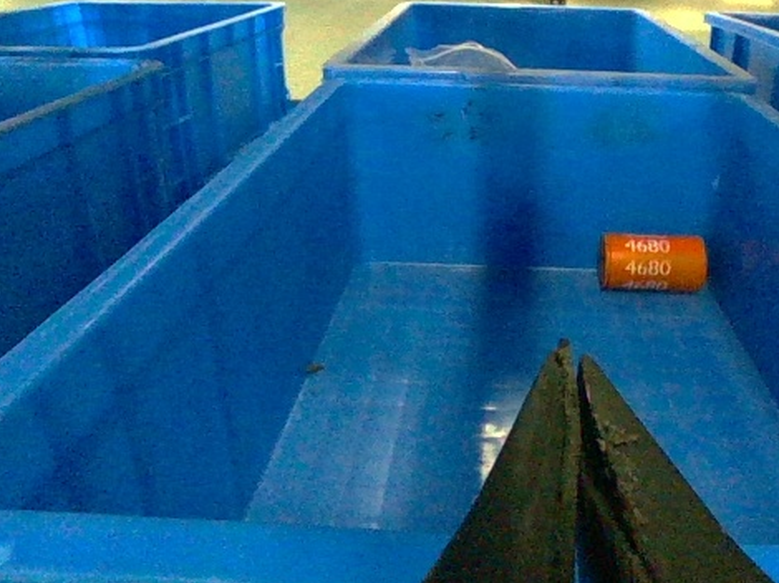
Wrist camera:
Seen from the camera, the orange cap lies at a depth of 52 centimetres.
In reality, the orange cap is 4 centimetres wide.
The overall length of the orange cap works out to 8 centimetres.
